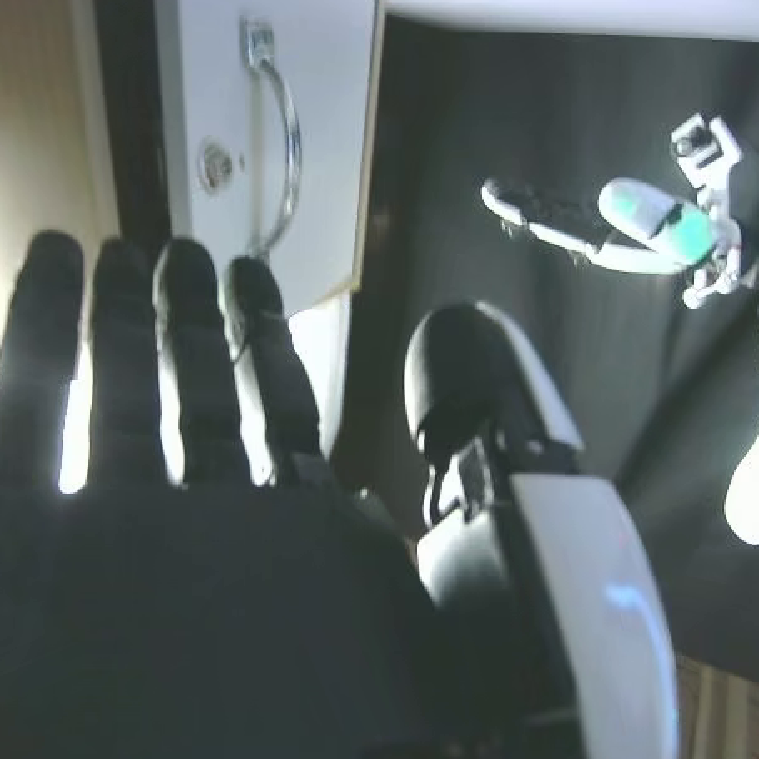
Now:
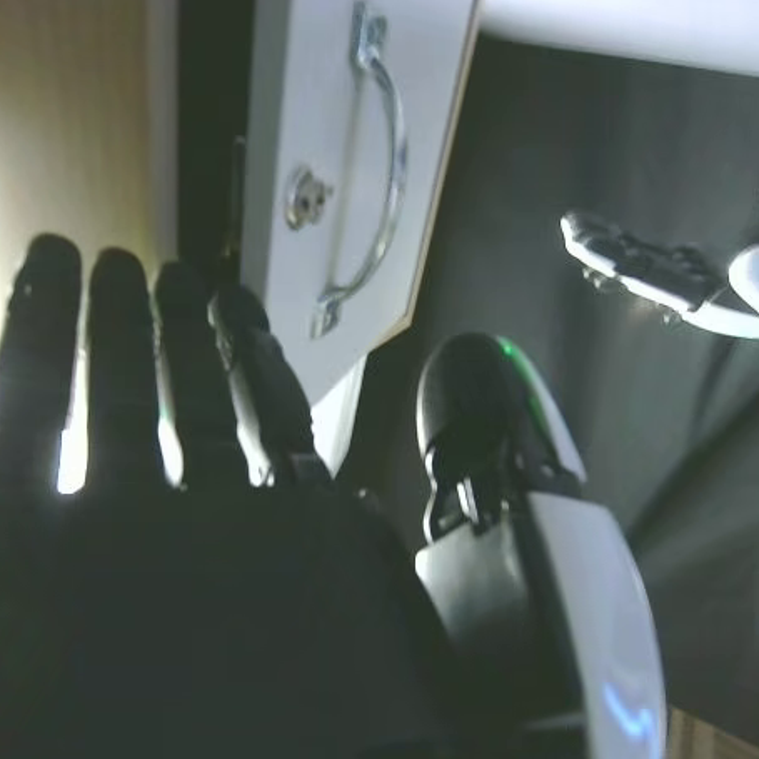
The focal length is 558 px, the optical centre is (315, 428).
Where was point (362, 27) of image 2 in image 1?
[248, 38]
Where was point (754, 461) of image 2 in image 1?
[724, 401]
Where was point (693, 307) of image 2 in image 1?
[596, 249]
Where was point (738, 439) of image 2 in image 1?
[706, 381]
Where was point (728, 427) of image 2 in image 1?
[696, 371]
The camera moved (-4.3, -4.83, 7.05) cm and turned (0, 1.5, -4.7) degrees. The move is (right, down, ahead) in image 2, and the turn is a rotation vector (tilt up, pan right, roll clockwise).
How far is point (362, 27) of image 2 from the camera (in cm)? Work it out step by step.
Same point in image 1: (248, 38)
Lens distortion: too large to triangulate
Depth by eye: about 22.3 cm
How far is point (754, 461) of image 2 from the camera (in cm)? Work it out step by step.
Same point in image 1: (724, 401)
Lens distortion: too large to triangulate
Depth by eye: about 97.3 cm
